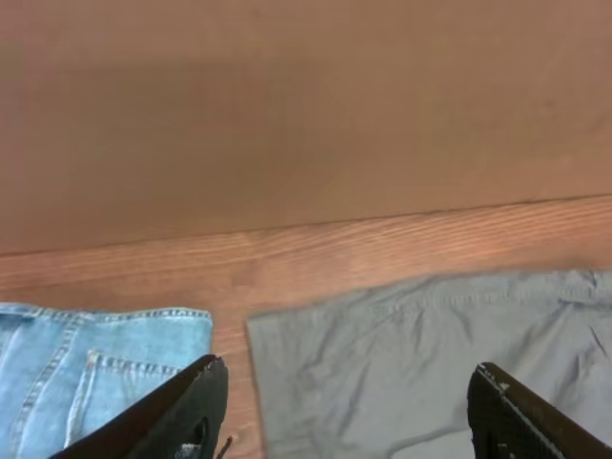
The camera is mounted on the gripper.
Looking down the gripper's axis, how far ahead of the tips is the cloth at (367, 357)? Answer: roughly 325 mm
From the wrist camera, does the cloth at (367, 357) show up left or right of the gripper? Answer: right
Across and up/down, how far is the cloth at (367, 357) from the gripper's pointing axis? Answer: right 21 mm; down 298 mm
